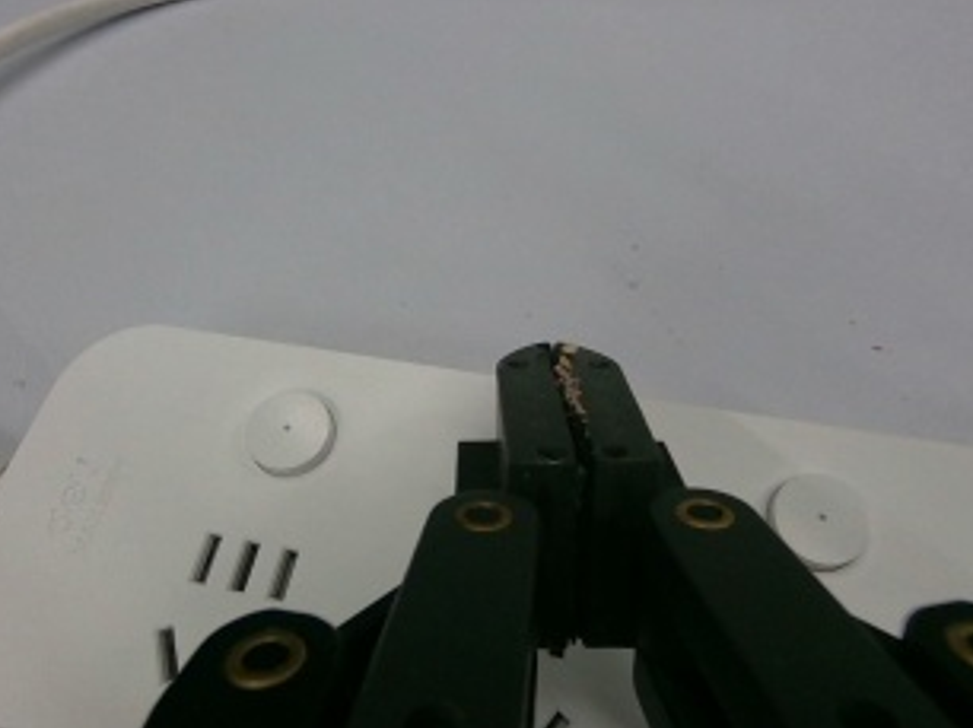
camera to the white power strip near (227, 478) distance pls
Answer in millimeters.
About 111 millimeters.
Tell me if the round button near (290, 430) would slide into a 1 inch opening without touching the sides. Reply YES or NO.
YES.
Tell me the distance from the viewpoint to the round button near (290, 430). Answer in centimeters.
About 11.3 centimeters.
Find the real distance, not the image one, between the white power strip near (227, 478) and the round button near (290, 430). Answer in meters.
About 0.012 meters.
